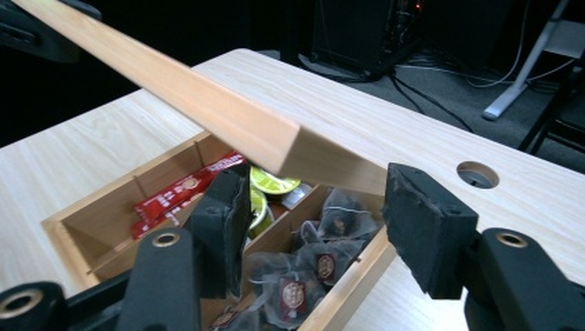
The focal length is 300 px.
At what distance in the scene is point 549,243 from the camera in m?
0.309

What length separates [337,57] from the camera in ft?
5.988

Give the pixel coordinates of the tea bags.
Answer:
(304, 276)

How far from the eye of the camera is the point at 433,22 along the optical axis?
6.025 ft

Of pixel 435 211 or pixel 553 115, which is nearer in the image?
pixel 435 211

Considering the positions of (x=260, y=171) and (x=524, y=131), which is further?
(x=524, y=131)

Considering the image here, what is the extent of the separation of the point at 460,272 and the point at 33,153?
552mm

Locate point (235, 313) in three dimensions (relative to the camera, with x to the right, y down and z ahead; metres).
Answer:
(-0.044, 0.116, 0.232)

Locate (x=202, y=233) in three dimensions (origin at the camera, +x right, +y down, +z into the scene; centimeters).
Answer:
(-2.1, 1.6, 7.0)

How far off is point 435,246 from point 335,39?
1.867 metres

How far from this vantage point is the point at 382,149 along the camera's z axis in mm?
420

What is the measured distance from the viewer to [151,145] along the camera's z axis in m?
0.438

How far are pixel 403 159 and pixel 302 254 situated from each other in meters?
0.232

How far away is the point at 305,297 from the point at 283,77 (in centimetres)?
45.4

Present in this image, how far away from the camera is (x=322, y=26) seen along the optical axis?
1766mm

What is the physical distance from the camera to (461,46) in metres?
1.666

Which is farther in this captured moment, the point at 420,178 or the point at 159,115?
the point at 159,115

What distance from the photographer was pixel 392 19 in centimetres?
167.3
